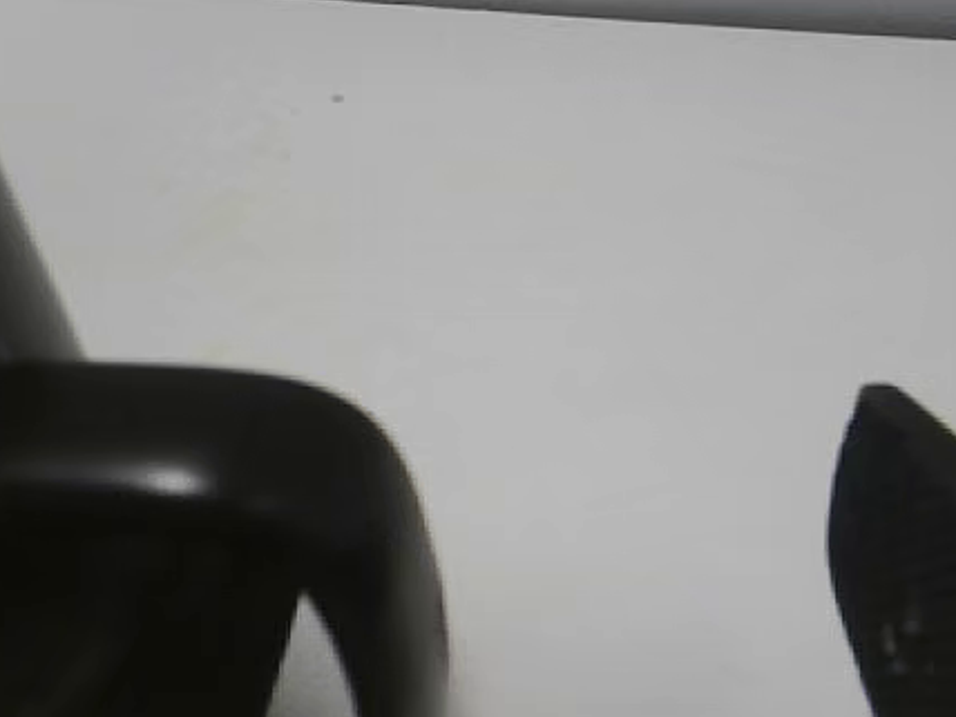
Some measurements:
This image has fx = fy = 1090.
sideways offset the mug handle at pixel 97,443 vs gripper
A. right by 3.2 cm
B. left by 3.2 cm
B. left by 3.2 cm
